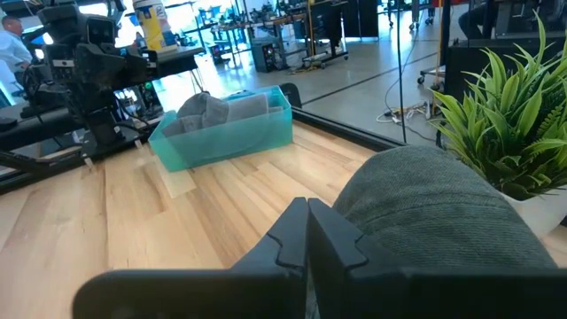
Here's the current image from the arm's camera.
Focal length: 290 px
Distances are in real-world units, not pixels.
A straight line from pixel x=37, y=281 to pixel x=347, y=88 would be 3.5 meters long.
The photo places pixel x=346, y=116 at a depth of 2.7 meters.
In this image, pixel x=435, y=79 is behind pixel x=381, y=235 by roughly 2.8 meters.
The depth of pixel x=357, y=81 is 3.6 meters.
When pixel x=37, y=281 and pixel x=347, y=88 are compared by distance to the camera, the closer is pixel x=37, y=281.
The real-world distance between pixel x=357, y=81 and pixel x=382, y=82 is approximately 0.3 meters.
